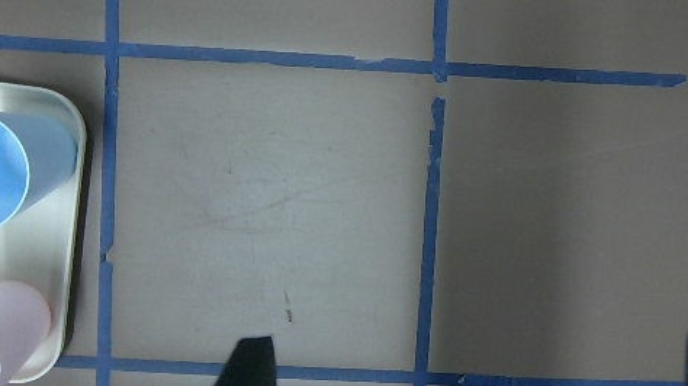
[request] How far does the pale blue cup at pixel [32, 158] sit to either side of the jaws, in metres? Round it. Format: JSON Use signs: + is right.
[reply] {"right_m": -0.26}
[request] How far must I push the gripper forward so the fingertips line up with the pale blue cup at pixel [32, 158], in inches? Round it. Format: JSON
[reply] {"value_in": 10}
